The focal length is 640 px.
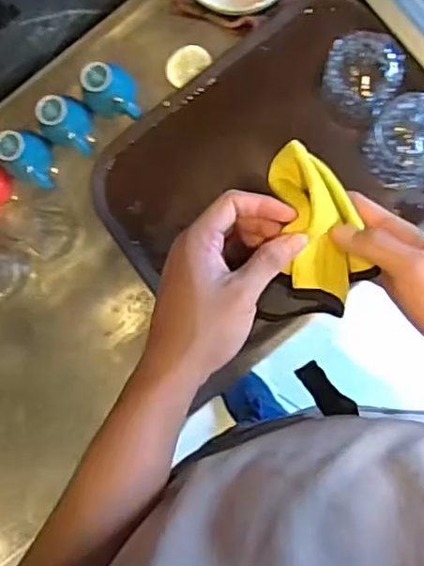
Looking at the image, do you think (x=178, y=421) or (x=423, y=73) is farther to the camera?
(x=423, y=73)

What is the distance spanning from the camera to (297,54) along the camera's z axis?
773 millimetres

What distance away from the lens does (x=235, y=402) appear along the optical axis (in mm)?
1402

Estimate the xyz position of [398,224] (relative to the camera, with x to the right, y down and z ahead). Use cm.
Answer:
(13.6, -4.3, 45.9)

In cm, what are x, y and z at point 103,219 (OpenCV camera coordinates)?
(-13.2, -7.9, 77.8)

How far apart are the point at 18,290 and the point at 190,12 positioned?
405 millimetres

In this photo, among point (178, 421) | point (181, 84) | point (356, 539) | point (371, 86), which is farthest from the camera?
point (181, 84)

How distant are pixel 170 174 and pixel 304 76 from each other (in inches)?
8.22

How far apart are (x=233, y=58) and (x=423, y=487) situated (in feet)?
1.92

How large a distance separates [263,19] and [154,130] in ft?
0.62

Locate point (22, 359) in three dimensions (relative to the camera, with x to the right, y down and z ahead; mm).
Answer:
(-242, 96, 831)

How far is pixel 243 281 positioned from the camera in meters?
0.42

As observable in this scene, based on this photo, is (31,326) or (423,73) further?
(31,326)

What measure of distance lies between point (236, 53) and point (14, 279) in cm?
38.2

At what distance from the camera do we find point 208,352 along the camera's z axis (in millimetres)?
422

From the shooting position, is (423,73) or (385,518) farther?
(423,73)

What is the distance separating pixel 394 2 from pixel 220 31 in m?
0.21

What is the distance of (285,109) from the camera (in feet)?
2.62

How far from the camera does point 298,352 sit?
1.58m

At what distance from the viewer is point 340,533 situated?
30.5 centimetres

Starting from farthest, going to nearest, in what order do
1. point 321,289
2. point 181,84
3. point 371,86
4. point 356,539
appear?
point 181,84 > point 371,86 > point 321,289 > point 356,539

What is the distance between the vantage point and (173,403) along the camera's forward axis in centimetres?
41.9

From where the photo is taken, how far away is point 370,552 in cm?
28.9
